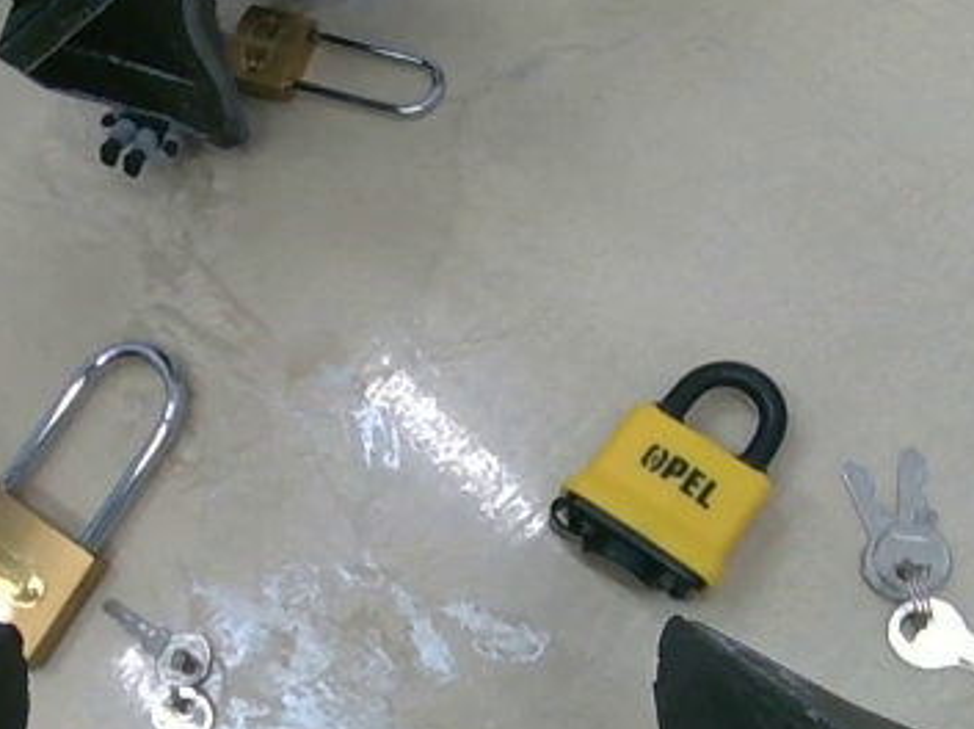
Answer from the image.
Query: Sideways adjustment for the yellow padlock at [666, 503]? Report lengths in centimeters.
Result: 8.6cm to the right
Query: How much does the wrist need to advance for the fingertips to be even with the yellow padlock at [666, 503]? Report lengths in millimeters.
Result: 106mm
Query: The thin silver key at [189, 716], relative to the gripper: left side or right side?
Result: left
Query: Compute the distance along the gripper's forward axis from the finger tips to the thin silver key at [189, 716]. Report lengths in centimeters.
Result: 9.0cm
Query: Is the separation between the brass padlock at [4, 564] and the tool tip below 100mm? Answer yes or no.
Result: no
